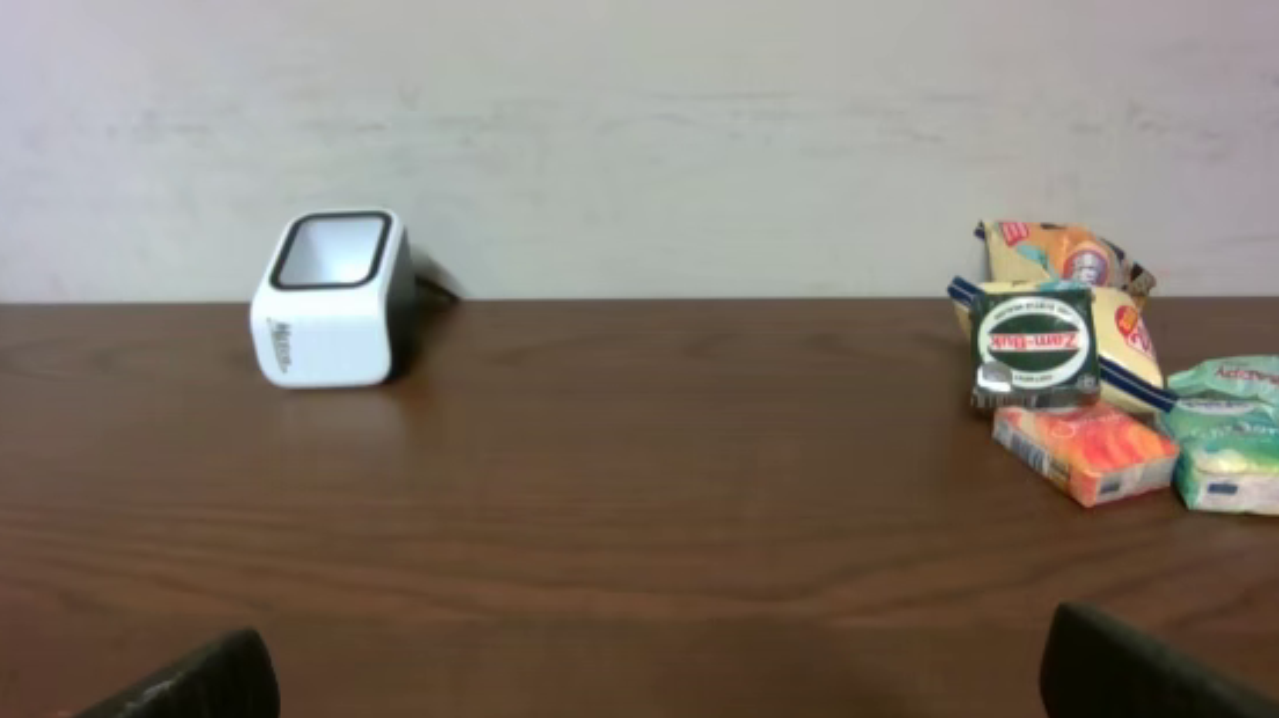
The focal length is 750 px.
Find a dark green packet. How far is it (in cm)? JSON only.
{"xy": [1034, 348], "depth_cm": 41.4}
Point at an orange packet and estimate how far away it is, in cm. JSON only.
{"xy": [1097, 452], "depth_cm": 37.5}
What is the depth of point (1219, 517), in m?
0.37
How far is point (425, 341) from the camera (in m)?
0.56
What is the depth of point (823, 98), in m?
0.53
